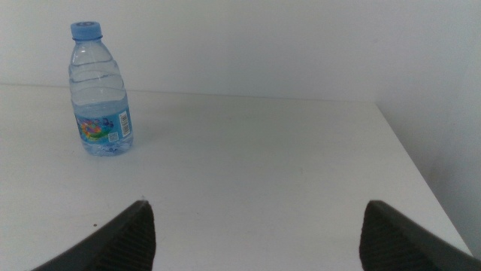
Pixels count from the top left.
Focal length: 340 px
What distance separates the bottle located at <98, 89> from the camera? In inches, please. It's 15.9in away.
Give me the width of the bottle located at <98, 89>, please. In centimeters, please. It's about 6.1cm across.
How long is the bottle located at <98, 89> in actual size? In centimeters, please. 16.3cm or so.
